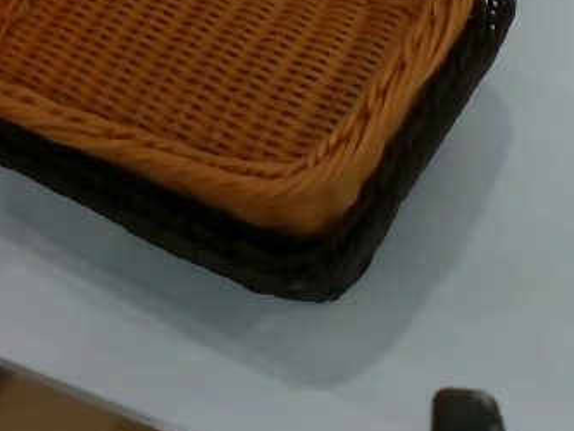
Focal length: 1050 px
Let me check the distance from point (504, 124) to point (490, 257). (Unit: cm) 8.4 cm.
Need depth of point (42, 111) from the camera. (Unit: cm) 45.6 cm.
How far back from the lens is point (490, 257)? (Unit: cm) 53.2 cm.
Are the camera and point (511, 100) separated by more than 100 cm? No.
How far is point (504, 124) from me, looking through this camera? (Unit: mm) 573 mm.
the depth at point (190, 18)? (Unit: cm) 59.2 cm.
